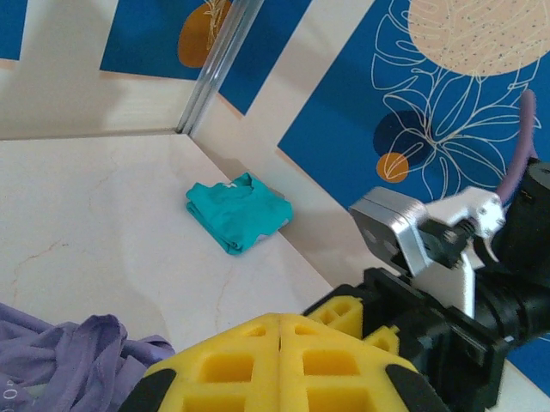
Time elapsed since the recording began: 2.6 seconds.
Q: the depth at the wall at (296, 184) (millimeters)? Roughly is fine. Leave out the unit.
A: 773
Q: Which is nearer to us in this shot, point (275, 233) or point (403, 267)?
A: point (403, 267)
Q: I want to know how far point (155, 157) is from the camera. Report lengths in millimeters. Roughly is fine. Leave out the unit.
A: 715
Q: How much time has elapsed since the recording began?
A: The elapsed time since the recording began is 2.6 seconds.
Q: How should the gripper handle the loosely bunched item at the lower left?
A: It should pinch a fold of the fabric gently and lift slowly so that the cloth does not snag.
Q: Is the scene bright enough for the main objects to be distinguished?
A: Yes, the scene is adequately lit, with some soft shadows on the pale surfaces.
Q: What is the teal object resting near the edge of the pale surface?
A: It is a folded piece of fabric, possibly a garment.
